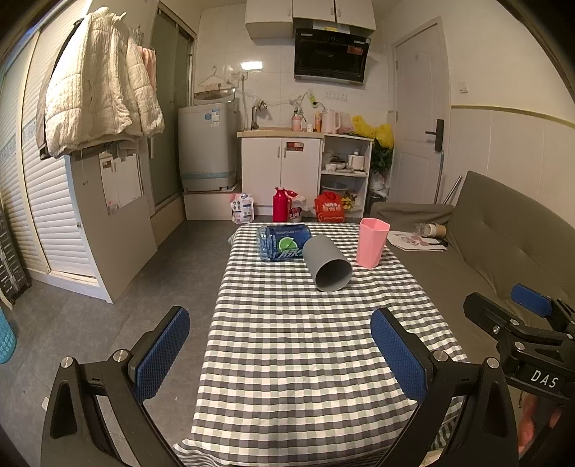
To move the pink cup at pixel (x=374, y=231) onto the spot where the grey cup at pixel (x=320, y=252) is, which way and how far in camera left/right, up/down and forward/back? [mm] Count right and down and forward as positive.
(-114, +40, -17)

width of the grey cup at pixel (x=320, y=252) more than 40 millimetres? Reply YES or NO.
YES.

